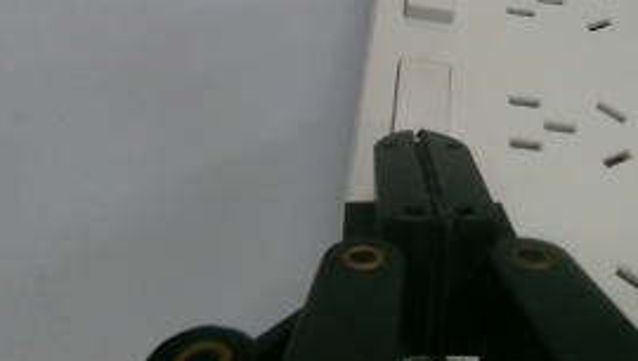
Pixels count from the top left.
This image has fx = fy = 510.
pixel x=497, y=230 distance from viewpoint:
3.0 in.
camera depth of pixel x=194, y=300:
5.2 in.
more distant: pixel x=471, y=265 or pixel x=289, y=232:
Pixel x=289, y=232.
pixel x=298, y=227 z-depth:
5.5 in.
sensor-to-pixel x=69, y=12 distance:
6.8 in.
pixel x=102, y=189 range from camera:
5.7 in.
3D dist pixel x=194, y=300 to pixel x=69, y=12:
4.2 in.
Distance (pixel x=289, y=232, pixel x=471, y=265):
2.8 in.
